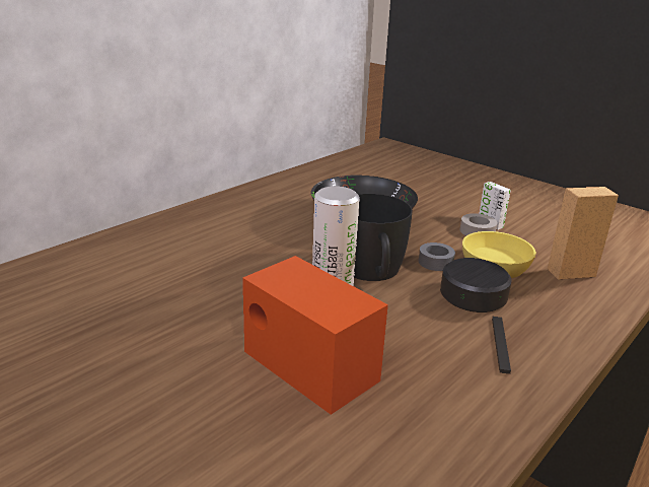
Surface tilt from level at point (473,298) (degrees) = 90
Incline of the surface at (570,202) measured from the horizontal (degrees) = 90
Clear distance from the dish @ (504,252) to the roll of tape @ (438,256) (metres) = 0.01
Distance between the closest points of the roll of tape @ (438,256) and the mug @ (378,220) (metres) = 0.03
